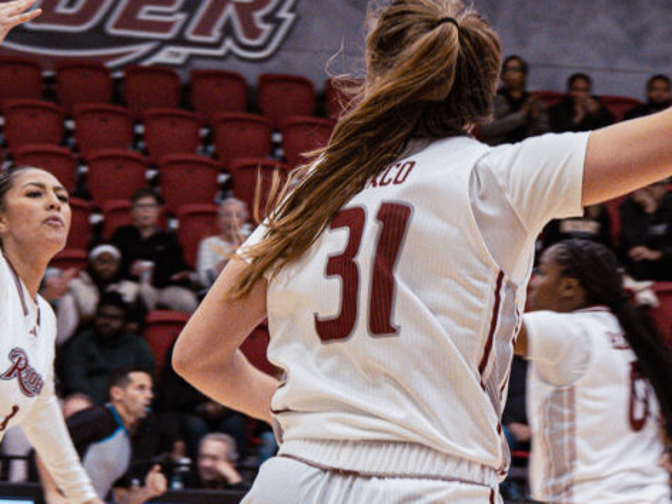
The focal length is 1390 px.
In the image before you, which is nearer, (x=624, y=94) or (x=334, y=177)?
(x=334, y=177)

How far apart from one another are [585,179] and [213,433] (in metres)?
6.11

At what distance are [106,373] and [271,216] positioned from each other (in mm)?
6032

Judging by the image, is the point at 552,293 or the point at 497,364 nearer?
the point at 497,364

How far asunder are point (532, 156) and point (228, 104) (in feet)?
41.9

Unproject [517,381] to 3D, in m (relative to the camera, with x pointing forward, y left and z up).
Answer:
(8.45, -1.10, -0.79)

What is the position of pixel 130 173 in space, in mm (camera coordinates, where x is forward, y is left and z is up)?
(12133, 1800, 687)

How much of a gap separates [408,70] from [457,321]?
41 centimetres

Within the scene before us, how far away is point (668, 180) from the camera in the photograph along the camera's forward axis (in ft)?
41.2

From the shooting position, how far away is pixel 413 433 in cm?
210

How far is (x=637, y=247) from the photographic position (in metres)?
10.9

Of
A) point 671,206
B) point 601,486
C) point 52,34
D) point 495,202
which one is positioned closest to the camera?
point 495,202

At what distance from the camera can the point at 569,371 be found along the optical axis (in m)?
4.46

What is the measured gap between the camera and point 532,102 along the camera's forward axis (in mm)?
12661

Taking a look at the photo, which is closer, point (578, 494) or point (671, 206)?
point (578, 494)

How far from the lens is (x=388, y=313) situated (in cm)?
212

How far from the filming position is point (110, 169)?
12.1 metres

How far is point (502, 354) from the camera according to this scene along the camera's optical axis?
2.20 metres

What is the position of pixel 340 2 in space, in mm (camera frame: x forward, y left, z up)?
(15845, -49, 2852)

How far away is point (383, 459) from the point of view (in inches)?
83.0

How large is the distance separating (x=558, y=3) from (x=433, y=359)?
47.6ft

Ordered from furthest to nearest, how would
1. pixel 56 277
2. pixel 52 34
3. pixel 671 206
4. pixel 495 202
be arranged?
pixel 52 34 > pixel 671 206 > pixel 56 277 > pixel 495 202

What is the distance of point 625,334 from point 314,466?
2660 mm
